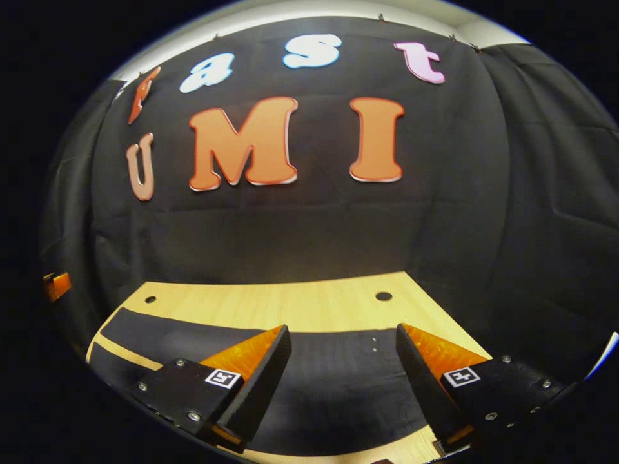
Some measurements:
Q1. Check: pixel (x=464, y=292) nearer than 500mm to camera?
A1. no

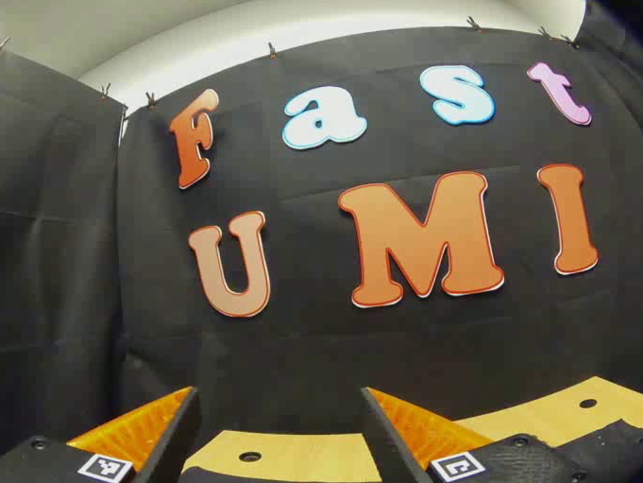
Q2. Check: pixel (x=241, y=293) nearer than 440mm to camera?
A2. no

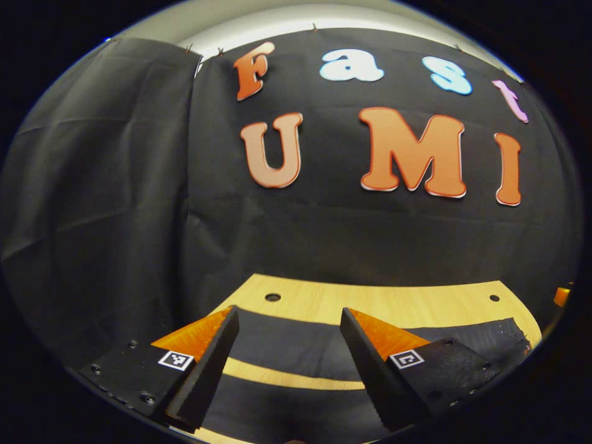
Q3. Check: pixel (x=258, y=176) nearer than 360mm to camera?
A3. no

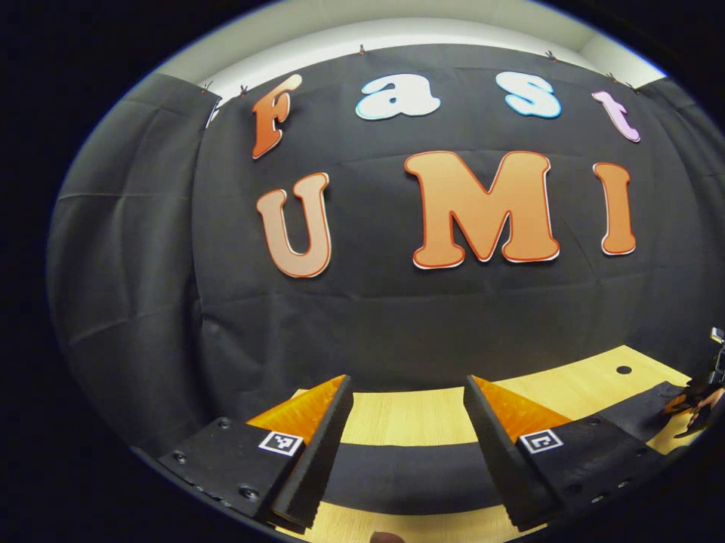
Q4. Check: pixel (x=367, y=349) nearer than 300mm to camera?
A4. no

